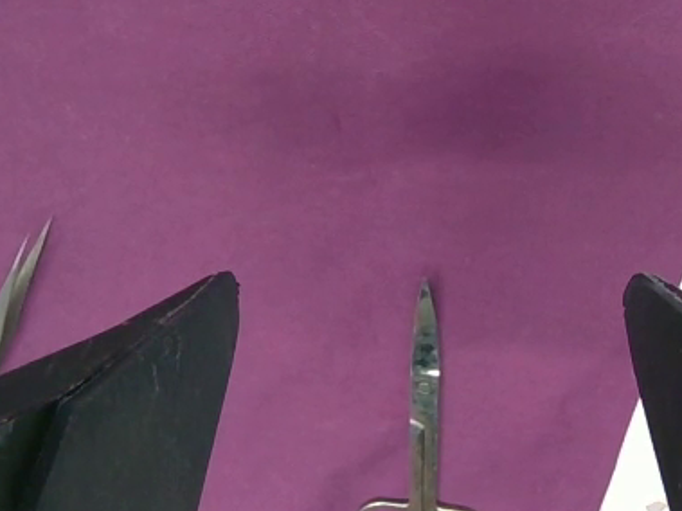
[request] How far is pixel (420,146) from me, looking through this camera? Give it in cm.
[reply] About 20.7 centimetres.
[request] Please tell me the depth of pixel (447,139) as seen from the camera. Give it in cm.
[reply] That's 20.4 centimetres.
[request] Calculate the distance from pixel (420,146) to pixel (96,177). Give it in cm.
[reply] I'd say 10.7 centimetres.
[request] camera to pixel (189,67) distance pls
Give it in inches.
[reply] That's 8.3 inches.
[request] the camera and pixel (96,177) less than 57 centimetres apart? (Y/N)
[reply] Y
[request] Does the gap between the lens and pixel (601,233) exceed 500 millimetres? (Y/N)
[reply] N
